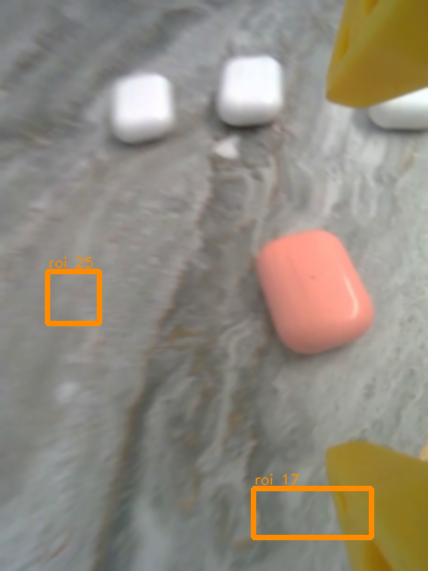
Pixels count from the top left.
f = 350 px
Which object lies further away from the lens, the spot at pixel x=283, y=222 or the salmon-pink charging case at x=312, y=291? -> spot at pixel x=283, y=222
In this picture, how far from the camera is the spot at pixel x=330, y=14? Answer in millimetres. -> 294
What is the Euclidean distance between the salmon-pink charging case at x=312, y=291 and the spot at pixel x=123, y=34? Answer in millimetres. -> 326
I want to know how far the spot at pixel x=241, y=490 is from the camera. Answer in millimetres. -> 143
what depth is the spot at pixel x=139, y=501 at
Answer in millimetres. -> 147
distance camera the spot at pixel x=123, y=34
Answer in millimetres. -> 332
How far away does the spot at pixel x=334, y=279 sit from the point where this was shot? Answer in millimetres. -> 156
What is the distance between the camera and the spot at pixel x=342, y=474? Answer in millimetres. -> 79
